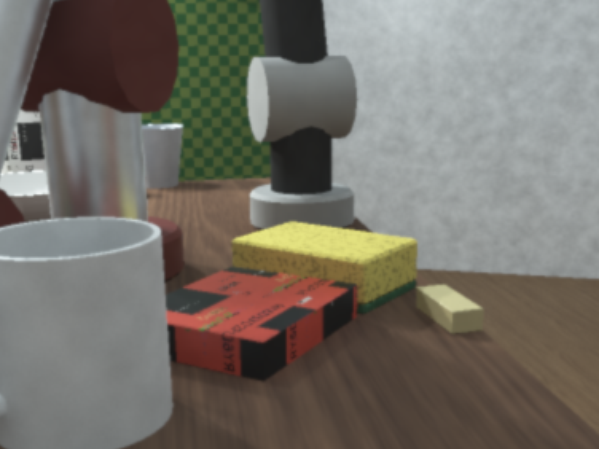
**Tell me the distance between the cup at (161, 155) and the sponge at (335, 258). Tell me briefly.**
Straight line: 529 mm.

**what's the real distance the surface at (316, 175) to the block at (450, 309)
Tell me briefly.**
About 299 mm apart.

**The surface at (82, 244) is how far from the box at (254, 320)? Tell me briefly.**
approx 101 mm

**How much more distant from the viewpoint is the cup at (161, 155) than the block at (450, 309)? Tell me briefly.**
Looks like 520 mm.

